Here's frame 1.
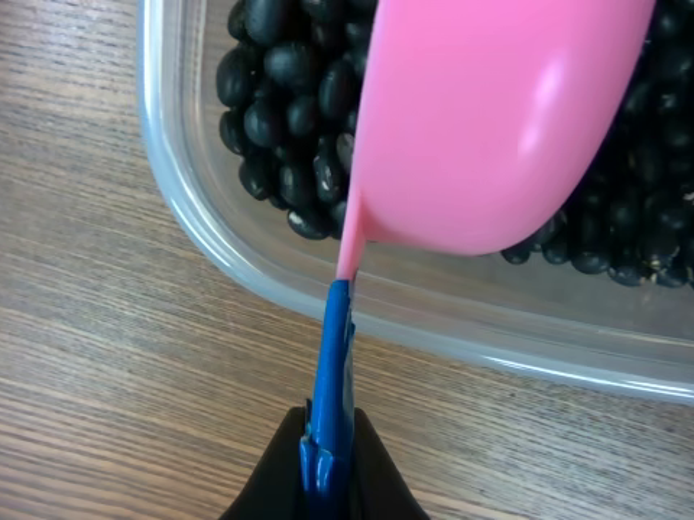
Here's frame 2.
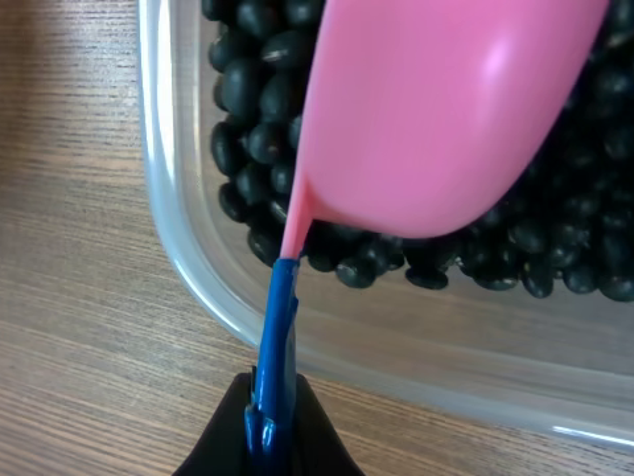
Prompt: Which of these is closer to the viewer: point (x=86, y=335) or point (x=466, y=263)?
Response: Point (x=466, y=263)

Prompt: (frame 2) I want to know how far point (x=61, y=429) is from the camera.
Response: 8.7 inches

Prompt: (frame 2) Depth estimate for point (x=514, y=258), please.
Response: 4.5 inches

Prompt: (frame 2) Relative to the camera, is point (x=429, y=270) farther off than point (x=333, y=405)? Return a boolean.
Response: False

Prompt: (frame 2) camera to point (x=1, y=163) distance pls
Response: 7.3 inches

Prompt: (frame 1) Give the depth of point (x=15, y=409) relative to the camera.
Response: 7.9 inches

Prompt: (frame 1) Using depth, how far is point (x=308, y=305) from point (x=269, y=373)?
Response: 3.9 inches

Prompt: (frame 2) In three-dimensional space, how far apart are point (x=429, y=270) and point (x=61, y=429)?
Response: 8.8 inches

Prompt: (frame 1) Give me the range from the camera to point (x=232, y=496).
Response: 8.0 inches

